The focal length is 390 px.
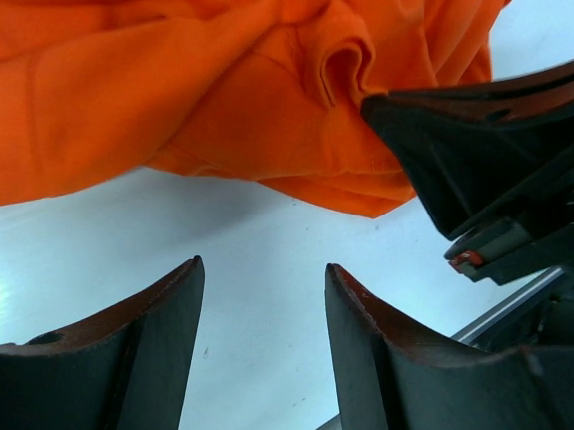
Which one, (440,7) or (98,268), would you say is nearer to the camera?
(98,268)

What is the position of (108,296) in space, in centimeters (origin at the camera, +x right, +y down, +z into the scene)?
(-9.4, 4.3, 20.1)

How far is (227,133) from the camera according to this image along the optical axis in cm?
18.5

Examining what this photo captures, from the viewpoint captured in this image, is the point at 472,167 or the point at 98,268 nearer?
the point at 472,167

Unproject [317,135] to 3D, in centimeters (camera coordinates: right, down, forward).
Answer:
(1.7, -4.3, 21.2)

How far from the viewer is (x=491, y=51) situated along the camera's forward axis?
0.312 meters

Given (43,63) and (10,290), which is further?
(10,290)

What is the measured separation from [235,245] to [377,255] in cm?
11.6

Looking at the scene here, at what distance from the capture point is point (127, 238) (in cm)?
20.0

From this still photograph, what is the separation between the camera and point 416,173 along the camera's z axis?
19.2 centimetres

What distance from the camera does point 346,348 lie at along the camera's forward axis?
4.07 inches

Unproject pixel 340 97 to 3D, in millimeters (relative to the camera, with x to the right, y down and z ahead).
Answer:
(28, -62, 207)

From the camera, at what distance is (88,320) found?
3.42 inches

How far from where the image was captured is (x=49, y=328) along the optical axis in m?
0.189

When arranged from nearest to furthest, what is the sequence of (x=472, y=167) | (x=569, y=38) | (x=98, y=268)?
(x=472, y=167), (x=98, y=268), (x=569, y=38)

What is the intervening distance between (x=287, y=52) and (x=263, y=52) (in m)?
0.013

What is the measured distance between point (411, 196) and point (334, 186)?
58 millimetres

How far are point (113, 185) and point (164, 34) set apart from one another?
7.6 centimetres

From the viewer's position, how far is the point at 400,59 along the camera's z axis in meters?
0.238

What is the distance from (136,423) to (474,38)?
0.968ft

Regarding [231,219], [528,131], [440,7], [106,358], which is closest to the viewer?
[106,358]

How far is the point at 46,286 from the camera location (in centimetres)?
18.5

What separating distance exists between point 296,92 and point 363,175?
6.7 centimetres
